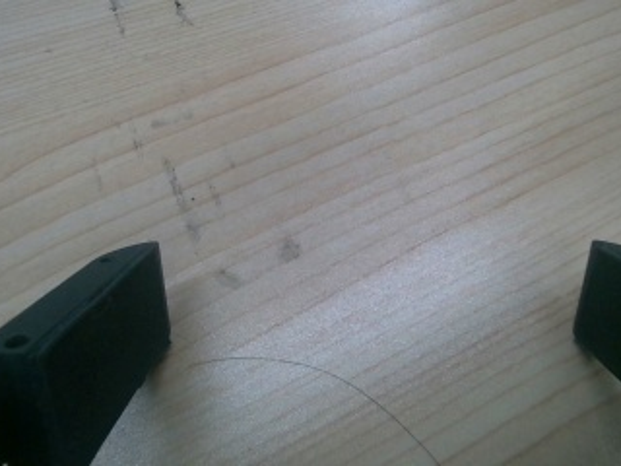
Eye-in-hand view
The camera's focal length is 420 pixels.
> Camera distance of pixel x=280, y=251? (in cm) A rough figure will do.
Approx. 14 cm
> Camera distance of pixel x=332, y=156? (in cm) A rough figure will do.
Approx. 16 cm
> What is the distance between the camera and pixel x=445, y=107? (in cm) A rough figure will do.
Approx. 16 cm
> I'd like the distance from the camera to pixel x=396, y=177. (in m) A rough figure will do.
Approx. 0.15 m
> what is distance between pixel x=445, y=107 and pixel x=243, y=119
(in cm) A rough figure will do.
Approx. 8 cm
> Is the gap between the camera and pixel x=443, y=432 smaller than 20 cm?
Yes
